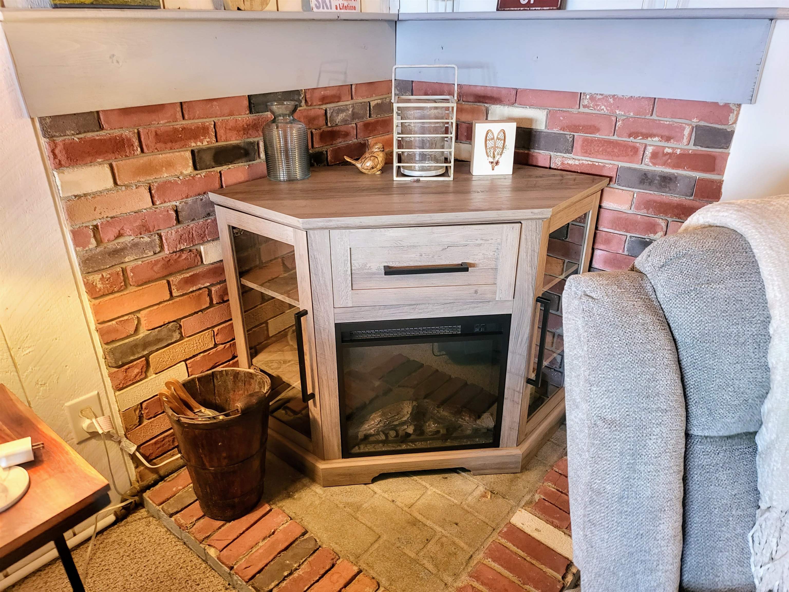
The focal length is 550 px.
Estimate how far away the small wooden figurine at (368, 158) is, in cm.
159.5
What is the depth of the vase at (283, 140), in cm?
153.4
